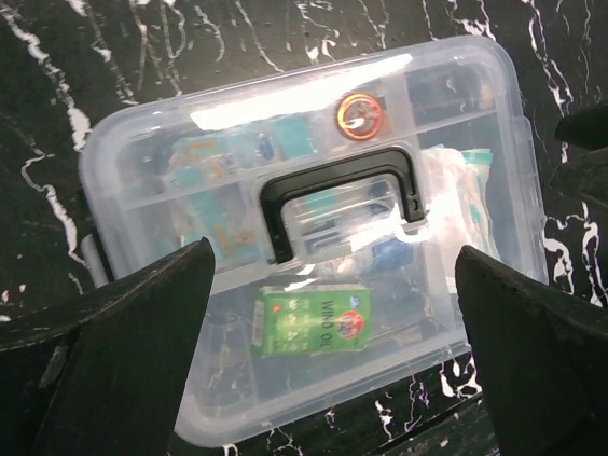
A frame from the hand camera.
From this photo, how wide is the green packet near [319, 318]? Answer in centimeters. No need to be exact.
3 cm
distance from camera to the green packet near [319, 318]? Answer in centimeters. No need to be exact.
21 cm
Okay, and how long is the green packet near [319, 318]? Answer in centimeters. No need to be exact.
6 cm
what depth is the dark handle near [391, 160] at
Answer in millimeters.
208 mm
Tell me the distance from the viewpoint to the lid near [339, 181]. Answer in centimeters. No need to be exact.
20 cm
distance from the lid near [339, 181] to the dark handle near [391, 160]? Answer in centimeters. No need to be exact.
3 cm
